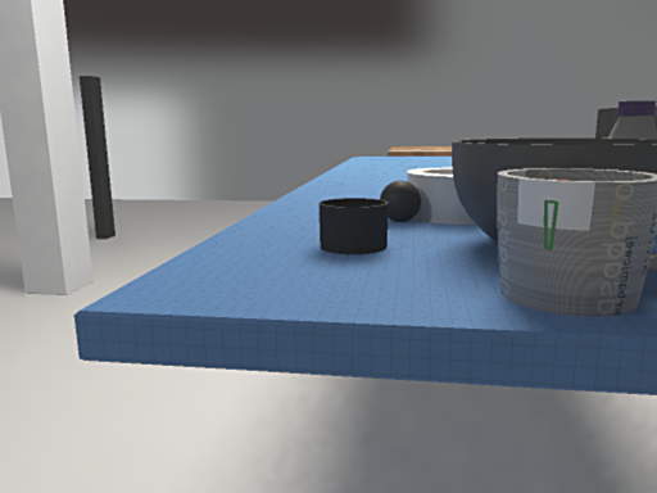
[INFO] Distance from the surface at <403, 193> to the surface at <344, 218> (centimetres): 14
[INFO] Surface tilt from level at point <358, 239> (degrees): 89
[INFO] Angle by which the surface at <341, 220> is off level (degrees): 89
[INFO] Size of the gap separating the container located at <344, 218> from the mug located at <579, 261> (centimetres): 11
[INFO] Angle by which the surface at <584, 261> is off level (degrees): 85
